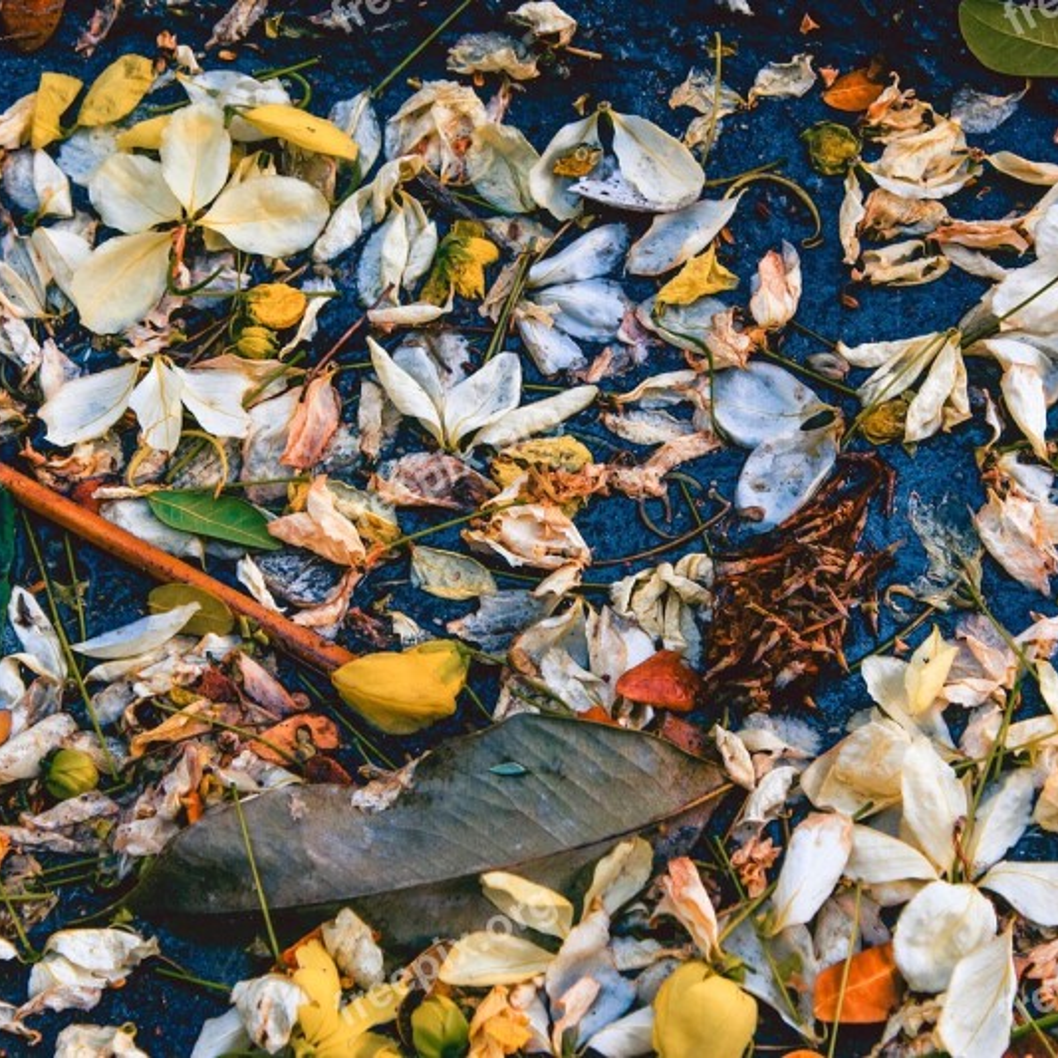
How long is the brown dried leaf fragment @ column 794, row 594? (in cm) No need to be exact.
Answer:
The estimated length of the brown dried leaf fragment @ column 794, row 594 is 5 cm.
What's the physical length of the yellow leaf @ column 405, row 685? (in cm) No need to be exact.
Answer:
Based on the photo, the length of the yellow leaf @ column 405, row 685 is estimated at 2 cm.
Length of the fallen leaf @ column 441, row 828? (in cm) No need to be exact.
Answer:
The physical length of the fallen leaf @ column 441, row 828 comes to roughly 10 cm.
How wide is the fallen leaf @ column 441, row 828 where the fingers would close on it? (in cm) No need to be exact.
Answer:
The estimated width of the fallen leaf @ column 441, row 828 is 3 cm.
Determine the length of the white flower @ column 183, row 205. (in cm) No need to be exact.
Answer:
Physically, the white flower @ column 183, row 205 is about 5 cm in length.
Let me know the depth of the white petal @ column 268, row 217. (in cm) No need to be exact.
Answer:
The white petal @ column 268, row 217 has a depth from the camera of 39 cm.
